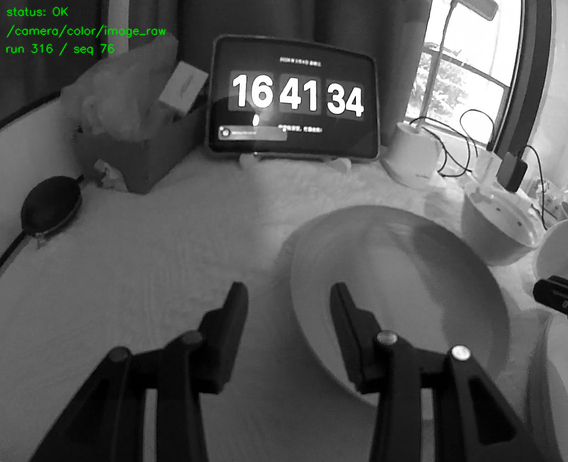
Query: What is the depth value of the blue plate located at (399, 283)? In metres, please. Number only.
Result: 0.197
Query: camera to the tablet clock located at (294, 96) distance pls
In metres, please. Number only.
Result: 0.311
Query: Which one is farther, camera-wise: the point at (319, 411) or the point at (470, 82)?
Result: point at (470, 82)
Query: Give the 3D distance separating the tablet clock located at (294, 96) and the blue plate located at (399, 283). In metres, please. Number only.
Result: 0.268
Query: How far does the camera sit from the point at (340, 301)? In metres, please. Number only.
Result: 0.103
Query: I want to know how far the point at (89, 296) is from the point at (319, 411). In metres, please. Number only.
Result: 0.183
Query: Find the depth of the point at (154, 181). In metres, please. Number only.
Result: 0.261
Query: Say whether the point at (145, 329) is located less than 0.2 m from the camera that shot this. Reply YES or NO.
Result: YES.
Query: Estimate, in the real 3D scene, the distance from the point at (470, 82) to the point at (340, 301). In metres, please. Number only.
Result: 2.358
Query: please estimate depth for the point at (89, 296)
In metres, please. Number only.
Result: 0.151
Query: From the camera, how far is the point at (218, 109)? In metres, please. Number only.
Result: 0.295
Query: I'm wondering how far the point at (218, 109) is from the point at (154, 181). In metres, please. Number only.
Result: 0.124
